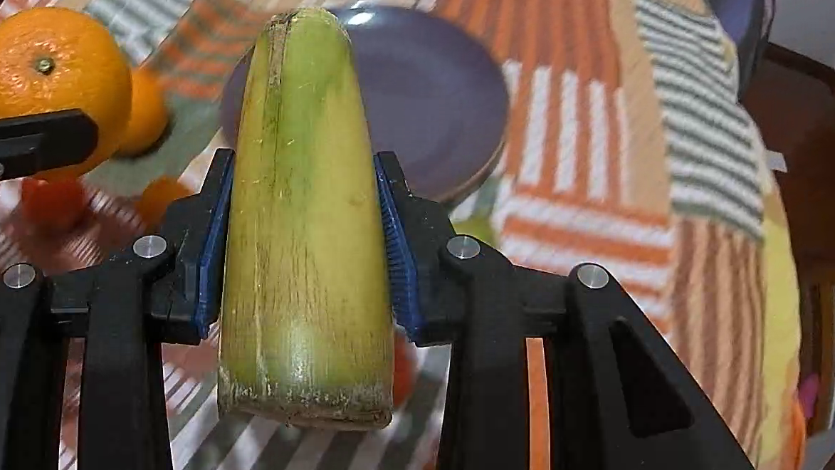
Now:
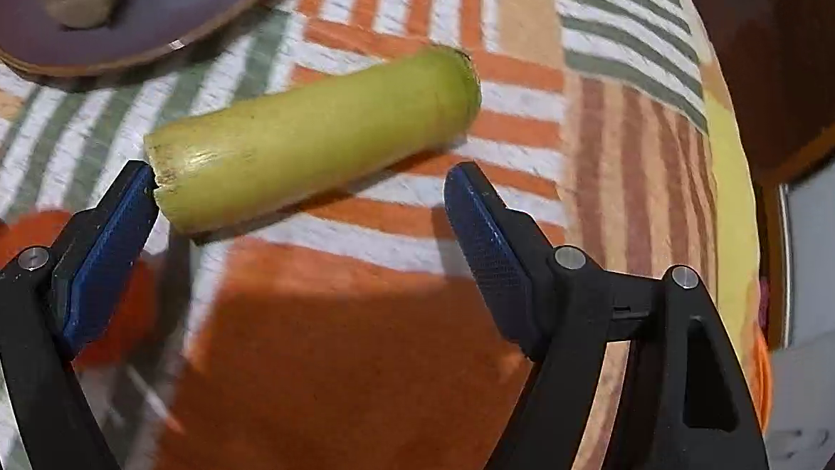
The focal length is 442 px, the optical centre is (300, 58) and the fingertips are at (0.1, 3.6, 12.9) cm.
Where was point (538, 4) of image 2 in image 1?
[655, 164]
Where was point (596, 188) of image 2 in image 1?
[686, 293]
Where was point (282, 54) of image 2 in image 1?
[498, 205]
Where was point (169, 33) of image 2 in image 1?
[422, 189]
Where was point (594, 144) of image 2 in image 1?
[687, 264]
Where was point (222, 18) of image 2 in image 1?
[463, 185]
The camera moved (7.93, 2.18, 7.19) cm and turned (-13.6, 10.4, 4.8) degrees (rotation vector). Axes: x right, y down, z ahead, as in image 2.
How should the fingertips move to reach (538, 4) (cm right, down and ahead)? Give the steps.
In image 1: (655, 164)
Lens distortion: too large to triangulate
Depth by eye ≈ 19.3 cm
Right of the camera ≈ 11.7 cm
Down from the camera ≈ -2.6 cm
From the fingertips = (right, down, depth) - fingertips = (11.7, -2.6, 19.3) - (0.1, 3.6, 12.9) = (11.6, -6.2, 6.4) cm
Is that point where the fingertips would close? no
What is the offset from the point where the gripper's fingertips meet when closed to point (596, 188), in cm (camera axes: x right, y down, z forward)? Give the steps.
In image 1: (686, 293)
Lens distortion: too large to triangulate
Depth by eye ≈ 14.1 cm
Right of the camera ≈ 11.8 cm
Down from the camera ≈ 5.2 cm
From the fingertips = (right, down, depth) - fingertips = (11.8, 5.2, 14.1) - (0.1, 3.6, 12.9) = (11.7, 1.6, 1.2) cm
Is that point where the fingertips would close? no
